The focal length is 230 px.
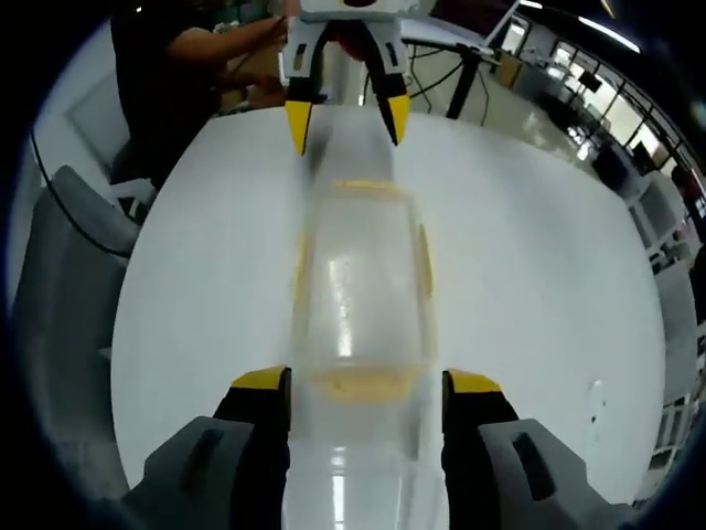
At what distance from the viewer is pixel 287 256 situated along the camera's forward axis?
0.196 m

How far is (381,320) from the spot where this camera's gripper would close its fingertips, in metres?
0.053

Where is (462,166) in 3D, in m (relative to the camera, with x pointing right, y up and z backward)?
(0.134, 0.136, -0.270)

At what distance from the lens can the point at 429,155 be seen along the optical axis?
0.272m

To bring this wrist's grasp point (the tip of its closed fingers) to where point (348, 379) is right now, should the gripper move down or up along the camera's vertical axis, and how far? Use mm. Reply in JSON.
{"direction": "down", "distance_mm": 26}

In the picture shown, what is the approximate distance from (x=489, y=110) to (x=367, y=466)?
317.7 centimetres

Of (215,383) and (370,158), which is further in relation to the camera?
(370,158)

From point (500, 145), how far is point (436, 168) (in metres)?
0.184

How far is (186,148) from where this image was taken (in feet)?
0.866

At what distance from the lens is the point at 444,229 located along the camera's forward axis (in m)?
0.221

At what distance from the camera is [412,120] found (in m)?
0.311

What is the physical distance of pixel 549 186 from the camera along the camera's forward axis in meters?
0.289

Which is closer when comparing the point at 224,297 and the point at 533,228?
the point at 224,297

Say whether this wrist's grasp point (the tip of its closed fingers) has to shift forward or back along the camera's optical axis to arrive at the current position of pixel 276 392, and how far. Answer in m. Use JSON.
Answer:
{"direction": "back", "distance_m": 0.046}

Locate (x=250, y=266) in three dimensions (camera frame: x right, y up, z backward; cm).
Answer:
(-9.7, 0.2, -18.9)

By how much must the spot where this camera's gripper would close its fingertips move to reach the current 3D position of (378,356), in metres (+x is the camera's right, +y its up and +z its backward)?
(0.001, -0.010, -0.039)

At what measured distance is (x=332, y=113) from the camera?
0.997 ft

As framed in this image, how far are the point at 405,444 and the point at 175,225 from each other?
312mm

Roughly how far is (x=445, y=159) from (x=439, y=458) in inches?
12.98

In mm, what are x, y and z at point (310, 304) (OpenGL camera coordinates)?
(-41, -28, -180)

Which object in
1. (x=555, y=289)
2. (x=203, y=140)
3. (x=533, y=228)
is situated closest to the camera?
(x=555, y=289)

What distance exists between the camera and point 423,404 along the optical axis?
15.3cm

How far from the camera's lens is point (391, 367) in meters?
0.164

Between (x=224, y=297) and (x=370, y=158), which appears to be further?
(x=370, y=158)

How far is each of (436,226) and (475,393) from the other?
17.3cm

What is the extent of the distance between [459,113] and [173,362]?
754 mm

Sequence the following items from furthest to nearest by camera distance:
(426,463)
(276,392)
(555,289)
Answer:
(555,289) > (426,463) > (276,392)
